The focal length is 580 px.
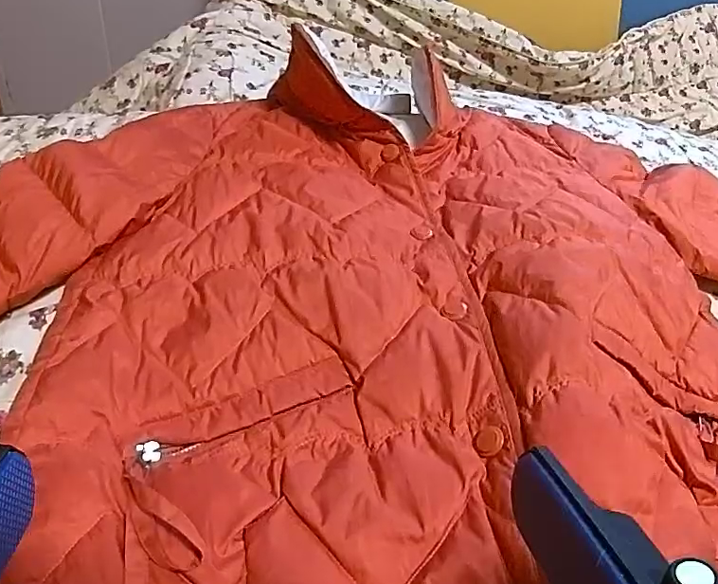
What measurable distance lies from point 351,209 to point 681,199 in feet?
1.043

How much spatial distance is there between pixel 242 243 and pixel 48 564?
253 mm

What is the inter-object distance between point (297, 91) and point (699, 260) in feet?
1.296

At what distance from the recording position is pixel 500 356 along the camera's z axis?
325mm

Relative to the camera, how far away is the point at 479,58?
41.60 inches

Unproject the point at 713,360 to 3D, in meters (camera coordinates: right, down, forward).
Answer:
(0.241, 0.045, 0.338)

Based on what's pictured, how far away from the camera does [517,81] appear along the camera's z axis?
1070 mm

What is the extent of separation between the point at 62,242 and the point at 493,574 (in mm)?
349

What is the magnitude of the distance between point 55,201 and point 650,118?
1.118 meters

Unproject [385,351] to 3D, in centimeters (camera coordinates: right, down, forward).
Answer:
(1.6, 3.3, 32.9)

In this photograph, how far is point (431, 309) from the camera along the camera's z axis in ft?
1.164

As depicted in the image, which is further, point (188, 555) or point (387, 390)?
point (387, 390)

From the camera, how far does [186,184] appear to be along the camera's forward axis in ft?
1.461

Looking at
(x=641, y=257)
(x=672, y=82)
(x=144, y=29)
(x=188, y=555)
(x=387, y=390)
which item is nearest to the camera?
(x=188, y=555)

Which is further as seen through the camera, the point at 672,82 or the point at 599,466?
the point at 672,82

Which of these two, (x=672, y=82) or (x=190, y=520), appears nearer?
(x=190, y=520)

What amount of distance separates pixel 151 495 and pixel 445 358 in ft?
0.565

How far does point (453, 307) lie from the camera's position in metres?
0.358

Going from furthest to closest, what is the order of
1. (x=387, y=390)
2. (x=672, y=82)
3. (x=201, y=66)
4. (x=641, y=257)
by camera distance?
1. (x=672, y=82)
2. (x=201, y=66)
3. (x=641, y=257)
4. (x=387, y=390)

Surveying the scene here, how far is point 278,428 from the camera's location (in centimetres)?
28.7

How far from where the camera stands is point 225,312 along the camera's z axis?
0.350 metres

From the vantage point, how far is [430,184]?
0.475 meters

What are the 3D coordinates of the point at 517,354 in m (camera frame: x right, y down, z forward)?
(0.088, 0.034, 0.314)
